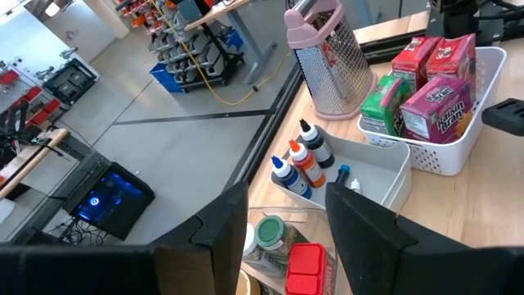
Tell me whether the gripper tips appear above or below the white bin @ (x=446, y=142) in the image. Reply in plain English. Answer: In the image, the gripper tips are below the white bin @ (x=446, y=142).
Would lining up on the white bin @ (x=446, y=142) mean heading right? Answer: Yes
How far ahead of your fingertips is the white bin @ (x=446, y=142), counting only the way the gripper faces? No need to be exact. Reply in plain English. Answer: Looking down the gripper's axis, the fingertips are behind the white bin @ (x=446, y=142) by 10 in.
